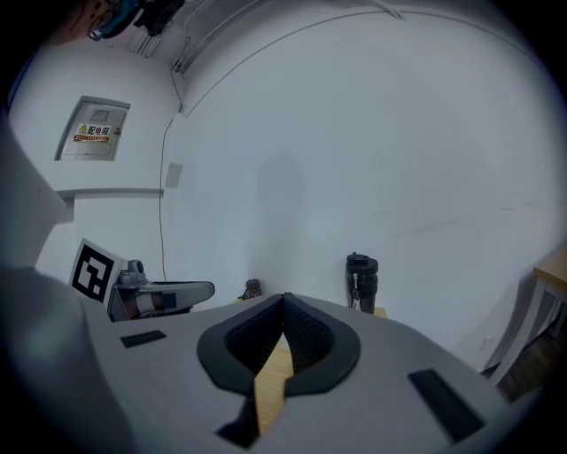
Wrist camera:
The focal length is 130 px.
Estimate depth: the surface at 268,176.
48.4 centimetres

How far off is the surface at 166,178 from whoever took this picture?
76.4 centimetres

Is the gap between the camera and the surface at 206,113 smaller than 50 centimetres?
no

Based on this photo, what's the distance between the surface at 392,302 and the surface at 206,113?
135.6 centimetres

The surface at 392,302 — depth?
32.4 centimetres

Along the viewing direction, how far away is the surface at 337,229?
39.4 centimetres

